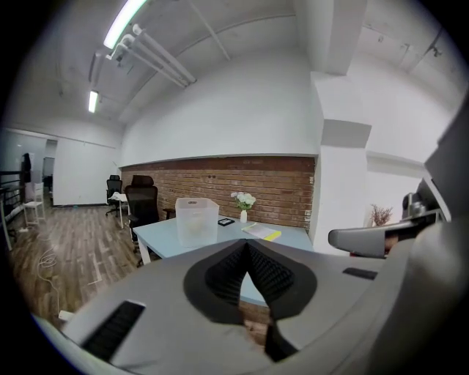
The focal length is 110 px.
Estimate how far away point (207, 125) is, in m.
1.19
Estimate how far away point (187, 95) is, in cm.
138.0
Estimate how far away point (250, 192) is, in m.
1.11
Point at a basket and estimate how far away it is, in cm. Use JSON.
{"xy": [197, 220], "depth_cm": 56.0}
